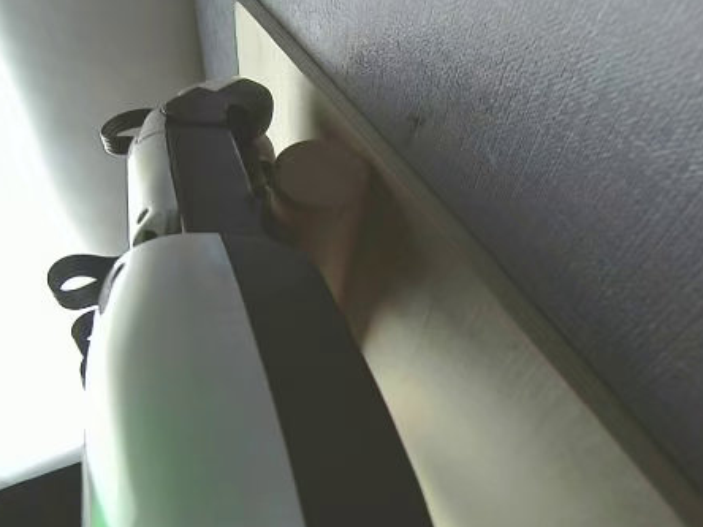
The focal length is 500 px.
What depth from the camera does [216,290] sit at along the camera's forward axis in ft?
0.223

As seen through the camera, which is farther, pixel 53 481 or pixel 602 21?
pixel 53 481

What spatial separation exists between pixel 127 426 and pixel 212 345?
0.046ft

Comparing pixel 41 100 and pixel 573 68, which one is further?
pixel 41 100

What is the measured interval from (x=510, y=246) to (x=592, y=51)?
0.135 ft

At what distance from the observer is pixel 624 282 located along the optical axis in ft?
0.292

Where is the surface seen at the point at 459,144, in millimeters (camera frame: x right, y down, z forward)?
(24, -26, 117)

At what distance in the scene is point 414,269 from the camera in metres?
0.139

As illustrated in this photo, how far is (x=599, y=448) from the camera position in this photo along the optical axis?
96 millimetres

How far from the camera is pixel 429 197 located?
0.428 ft

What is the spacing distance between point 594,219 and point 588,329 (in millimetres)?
22

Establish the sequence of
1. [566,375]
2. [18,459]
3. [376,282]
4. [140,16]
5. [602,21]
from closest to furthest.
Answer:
[602,21]
[566,375]
[376,282]
[140,16]
[18,459]

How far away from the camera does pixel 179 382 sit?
2.28 inches

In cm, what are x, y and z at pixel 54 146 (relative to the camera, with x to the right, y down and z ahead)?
(-17.8, -7.1, 29.2)

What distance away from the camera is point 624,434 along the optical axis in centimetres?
9.3

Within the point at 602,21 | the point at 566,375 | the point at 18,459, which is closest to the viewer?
the point at 602,21

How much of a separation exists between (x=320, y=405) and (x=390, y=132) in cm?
9.8

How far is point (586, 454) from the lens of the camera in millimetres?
100

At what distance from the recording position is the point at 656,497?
0.087 metres

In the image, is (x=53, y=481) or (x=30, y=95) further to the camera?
(x=53, y=481)

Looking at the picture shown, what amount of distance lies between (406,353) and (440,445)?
3.1cm

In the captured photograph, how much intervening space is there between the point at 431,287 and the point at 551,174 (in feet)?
0.150

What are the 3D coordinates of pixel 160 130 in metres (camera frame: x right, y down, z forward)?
(-0.045, -0.031, 0.118)
